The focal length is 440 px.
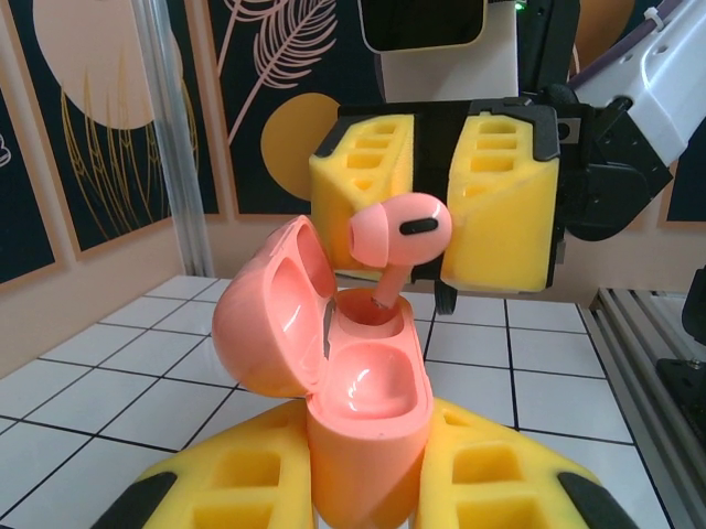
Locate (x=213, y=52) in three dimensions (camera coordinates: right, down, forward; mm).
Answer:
(-231, -362, 729)

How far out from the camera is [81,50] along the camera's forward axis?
61.8 cm

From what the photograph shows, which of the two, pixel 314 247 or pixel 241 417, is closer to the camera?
pixel 314 247

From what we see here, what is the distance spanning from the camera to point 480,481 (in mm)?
69

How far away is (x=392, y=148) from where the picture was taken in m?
0.12

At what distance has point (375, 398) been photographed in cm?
7.8

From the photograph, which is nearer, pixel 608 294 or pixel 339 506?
pixel 339 506

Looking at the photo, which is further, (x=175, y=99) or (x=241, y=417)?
(x=175, y=99)

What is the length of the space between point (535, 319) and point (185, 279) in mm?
608

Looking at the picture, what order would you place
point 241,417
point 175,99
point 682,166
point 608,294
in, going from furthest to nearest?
point 175,99, point 608,294, point 682,166, point 241,417

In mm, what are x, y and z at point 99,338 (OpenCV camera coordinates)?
(-358, 103, 617)

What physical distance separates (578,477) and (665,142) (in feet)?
0.83

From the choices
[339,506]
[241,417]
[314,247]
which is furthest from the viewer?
[241,417]

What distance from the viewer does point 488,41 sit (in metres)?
0.16

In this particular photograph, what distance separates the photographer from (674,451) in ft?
1.23

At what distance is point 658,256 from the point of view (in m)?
0.65

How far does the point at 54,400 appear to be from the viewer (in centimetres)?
48.7

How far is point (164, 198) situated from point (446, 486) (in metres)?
0.84

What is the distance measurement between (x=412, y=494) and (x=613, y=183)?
21.8cm

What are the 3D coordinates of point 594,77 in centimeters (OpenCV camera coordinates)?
(15.2, -11.8, 27.0)

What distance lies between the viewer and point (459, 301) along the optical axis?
26.40 inches

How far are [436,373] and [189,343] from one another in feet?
1.09
